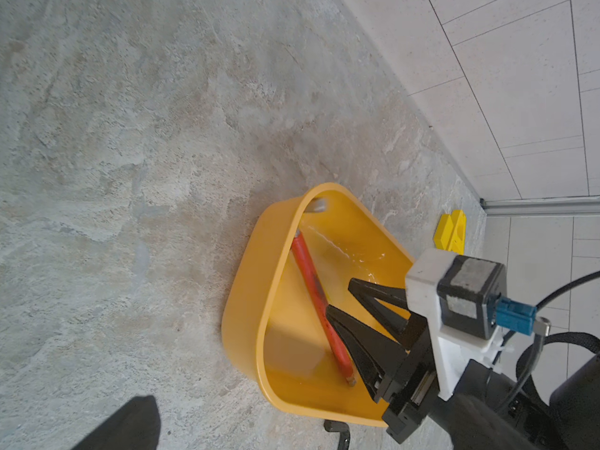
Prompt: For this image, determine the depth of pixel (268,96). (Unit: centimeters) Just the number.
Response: 28.9

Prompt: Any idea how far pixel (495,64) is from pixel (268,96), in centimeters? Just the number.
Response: 34.0

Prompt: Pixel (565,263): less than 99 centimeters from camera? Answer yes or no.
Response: Yes

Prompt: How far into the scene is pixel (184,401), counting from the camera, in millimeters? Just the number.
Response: 233

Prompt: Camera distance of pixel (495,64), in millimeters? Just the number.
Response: 428

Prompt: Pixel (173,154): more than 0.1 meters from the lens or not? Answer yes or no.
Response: Yes

